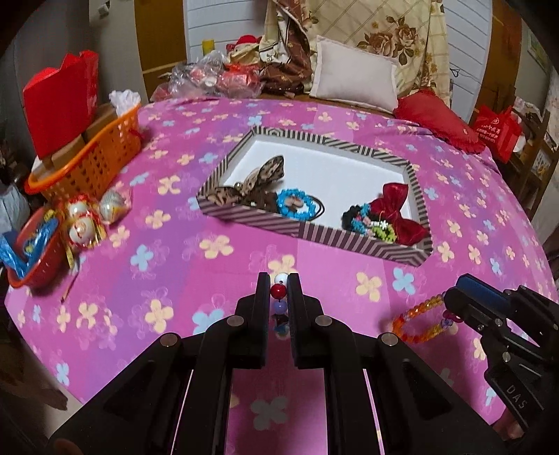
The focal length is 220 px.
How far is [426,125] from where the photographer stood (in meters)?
0.600

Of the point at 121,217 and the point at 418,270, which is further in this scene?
the point at 121,217

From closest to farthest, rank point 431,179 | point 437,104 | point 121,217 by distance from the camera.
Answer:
point 121,217 < point 431,179 < point 437,104

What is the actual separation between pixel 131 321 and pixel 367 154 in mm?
475

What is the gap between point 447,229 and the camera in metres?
0.299

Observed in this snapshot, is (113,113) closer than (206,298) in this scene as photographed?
No

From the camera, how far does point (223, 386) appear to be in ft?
0.165

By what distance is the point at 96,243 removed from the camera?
0.264 meters

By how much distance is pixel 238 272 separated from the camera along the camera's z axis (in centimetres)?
25.0

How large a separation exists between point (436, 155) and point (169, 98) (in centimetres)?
97.9

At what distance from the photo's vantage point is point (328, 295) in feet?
0.767

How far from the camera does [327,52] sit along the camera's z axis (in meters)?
0.736

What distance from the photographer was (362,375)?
0.165 ft

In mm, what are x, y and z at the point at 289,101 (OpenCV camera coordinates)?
(43, -437, 646)

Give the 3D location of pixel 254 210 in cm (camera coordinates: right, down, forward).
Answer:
(-2.7, -2.3, 26.2)

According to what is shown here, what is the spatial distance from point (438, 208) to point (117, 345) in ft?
1.829

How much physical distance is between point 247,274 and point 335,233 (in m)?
0.115

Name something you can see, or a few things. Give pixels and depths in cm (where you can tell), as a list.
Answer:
- latticed orange plastic basket [94,161]
- flowered pink cloth [210,266]: 25.4 cm
- leopard-print fabric bow [259,179]: 30.5 cm
- satiny red bow [397,207]: 29.0 cm
- turquoise bead bracelet [295,207]
